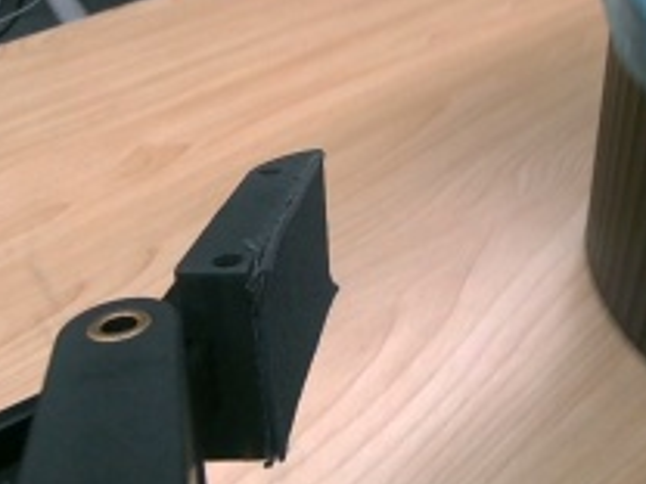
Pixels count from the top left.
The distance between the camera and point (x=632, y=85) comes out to 19.8 cm.
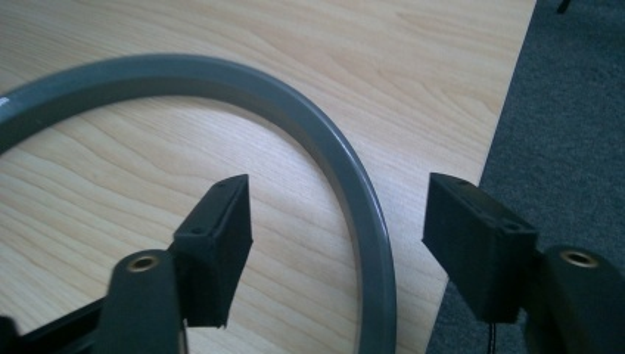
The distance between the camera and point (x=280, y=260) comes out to 14.4 cm.
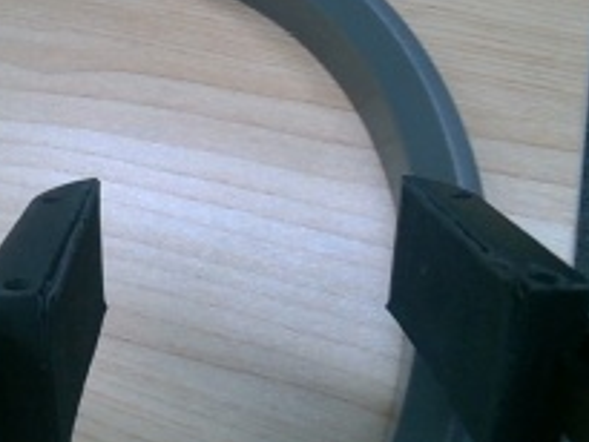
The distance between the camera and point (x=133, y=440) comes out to 12.4 cm.
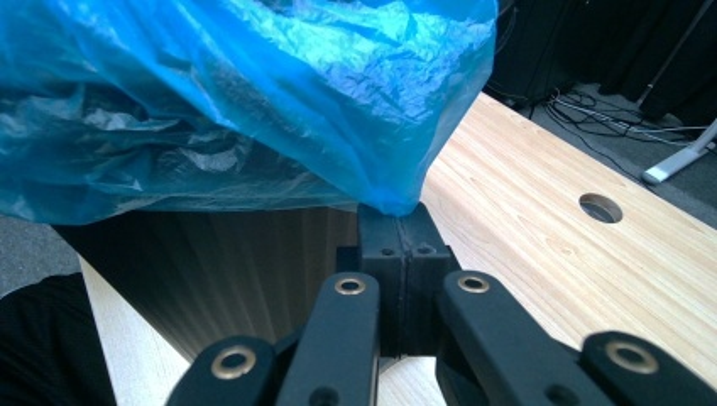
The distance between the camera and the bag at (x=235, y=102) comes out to 7.8 cm.
